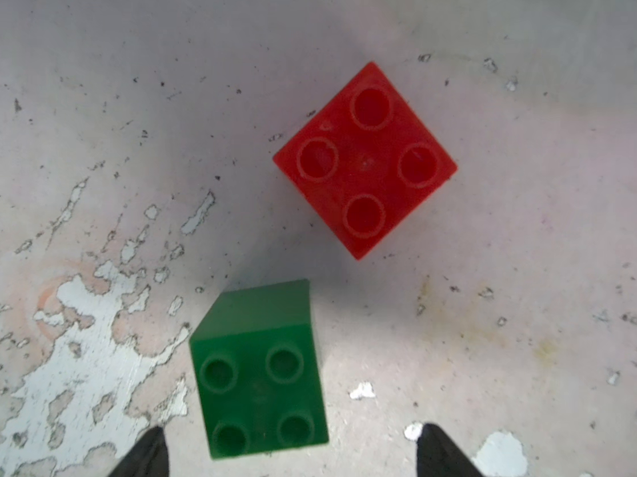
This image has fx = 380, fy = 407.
- To get the green brick at (253, 347) onto the red square, is the required image direction down or up?
= up
- Horizontally, relative to the green brick at (253, 347), is the red square left or right in the picture?
= right
- Is the gripper's fingertip position short of the red square after moving 2 in forward? Answer yes or no.
= No
